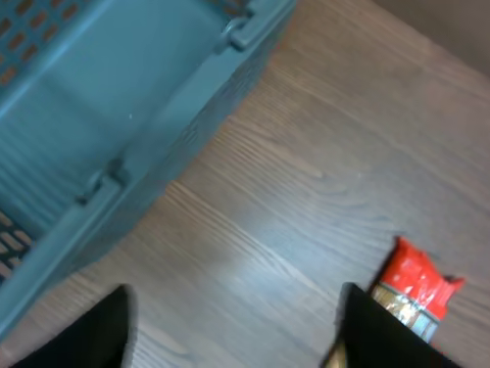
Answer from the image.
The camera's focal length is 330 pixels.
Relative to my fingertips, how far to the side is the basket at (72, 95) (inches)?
Left by 8.0 inches.
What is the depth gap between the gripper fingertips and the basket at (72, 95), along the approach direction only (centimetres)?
35.2 centimetres.
